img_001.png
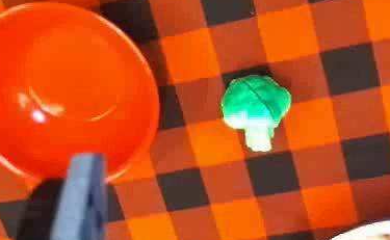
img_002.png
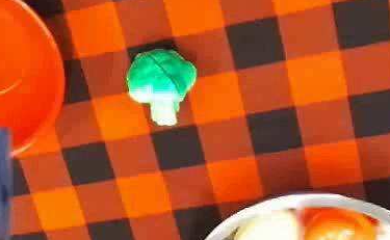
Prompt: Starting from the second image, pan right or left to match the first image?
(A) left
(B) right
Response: (A) left

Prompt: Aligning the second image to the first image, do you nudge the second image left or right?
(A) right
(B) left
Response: (A) right

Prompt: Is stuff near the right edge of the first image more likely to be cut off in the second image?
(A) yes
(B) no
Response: (B) no

